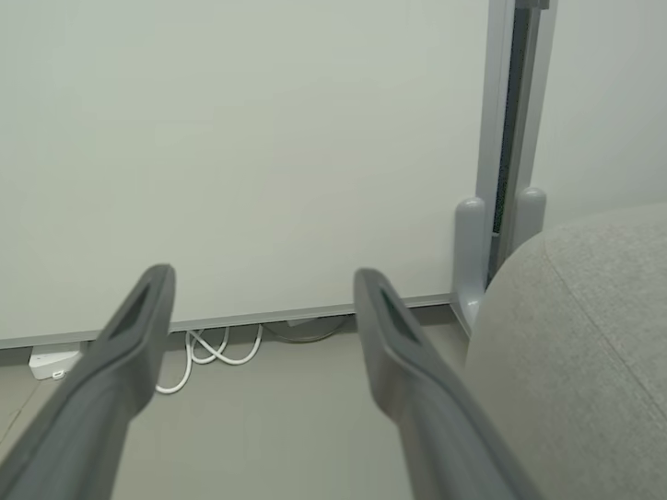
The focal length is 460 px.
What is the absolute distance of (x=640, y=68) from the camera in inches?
23.22

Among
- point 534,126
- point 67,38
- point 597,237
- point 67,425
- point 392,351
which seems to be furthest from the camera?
point 534,126

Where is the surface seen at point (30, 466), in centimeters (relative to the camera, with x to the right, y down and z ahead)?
(-4.1, 3.0, 5.5)

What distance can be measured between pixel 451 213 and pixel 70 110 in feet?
1.748

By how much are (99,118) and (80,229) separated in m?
0.175

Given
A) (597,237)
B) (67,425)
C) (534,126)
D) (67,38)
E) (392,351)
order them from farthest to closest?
(534,126) > (67,38) > (597,237) > (392,351) > (67,425)

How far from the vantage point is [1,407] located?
2.221 feet

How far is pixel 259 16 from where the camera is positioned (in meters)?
0.507

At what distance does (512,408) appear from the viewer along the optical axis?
0.345 metres

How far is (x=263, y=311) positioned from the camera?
0.729 m

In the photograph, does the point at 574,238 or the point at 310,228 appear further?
the point at 310,228

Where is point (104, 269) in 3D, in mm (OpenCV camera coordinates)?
(-356, 30, 656)

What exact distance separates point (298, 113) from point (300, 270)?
0.782 feet

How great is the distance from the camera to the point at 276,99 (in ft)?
1.831

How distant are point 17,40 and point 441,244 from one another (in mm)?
621

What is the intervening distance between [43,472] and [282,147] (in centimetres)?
56.1

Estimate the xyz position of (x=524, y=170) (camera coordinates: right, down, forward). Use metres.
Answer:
(0.256, -0.107, 0.650)

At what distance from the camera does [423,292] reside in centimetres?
74.0

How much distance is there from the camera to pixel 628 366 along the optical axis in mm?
266

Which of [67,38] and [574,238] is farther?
[67,38]

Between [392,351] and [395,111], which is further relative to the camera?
[395,111]

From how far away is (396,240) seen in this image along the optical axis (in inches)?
26.93

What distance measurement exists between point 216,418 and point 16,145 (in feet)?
1.568
